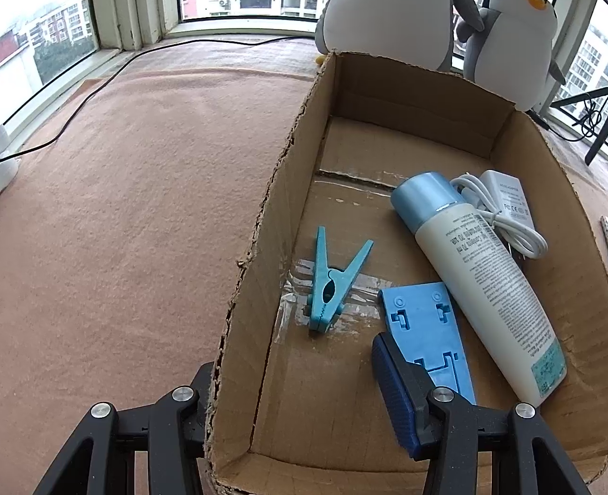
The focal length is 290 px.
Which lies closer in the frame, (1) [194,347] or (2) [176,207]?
(1) [194,347]

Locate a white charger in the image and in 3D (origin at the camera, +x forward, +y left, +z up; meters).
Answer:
(510, 195), at (0.159, -0.138, 0.037)

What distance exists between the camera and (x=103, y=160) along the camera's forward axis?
0.20 meters

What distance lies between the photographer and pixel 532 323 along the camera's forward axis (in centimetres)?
10.5

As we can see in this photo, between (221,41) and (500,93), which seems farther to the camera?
(221,41)

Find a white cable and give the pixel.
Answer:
(500, 216)

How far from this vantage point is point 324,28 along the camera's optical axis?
291 millimetres

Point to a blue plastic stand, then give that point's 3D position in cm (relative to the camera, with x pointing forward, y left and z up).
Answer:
(429, 335), at (12.2, -5.8, -4.1)

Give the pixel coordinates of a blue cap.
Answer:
(426,201)

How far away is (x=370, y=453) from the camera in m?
0.10

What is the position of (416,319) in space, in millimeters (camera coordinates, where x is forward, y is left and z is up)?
(126, -52, -33)

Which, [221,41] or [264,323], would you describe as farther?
[221,41]

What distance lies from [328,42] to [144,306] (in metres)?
0.35

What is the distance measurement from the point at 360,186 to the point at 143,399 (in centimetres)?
17.4

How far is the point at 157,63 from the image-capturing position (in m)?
0.32

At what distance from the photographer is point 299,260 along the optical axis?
149 millimetres

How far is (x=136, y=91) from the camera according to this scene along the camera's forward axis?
266 millimetres

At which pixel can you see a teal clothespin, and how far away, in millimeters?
[329,288], 131 millimeters

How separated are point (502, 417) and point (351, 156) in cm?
18.1

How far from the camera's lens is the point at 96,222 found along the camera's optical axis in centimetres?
16.2

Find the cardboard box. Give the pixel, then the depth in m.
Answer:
(263,231), 0.090 m

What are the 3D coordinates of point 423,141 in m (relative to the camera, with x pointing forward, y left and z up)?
(0.222, -0.101, 0.091)

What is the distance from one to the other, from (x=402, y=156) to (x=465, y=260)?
0.11m
